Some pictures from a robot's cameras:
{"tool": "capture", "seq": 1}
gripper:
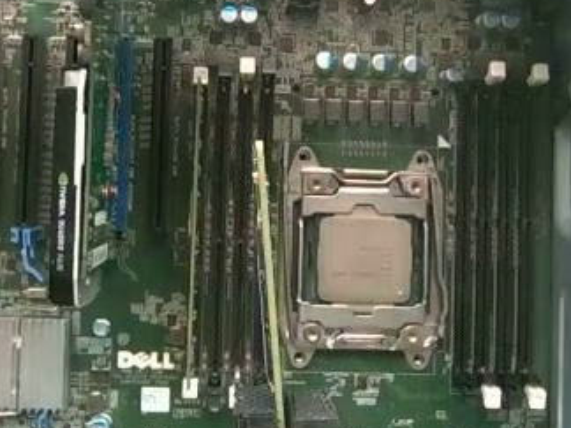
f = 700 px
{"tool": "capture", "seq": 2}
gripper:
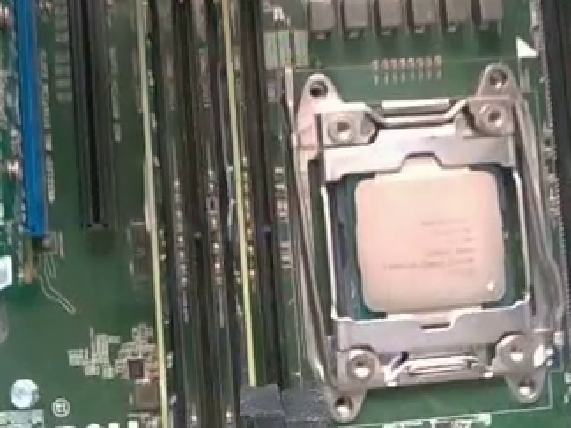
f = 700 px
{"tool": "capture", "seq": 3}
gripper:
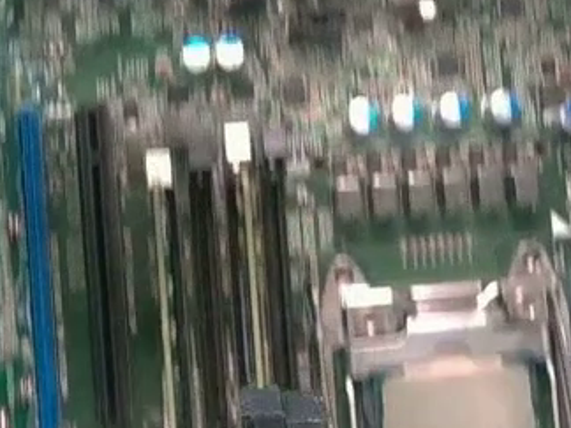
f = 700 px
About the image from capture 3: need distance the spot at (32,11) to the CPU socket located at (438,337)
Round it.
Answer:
~6 inches
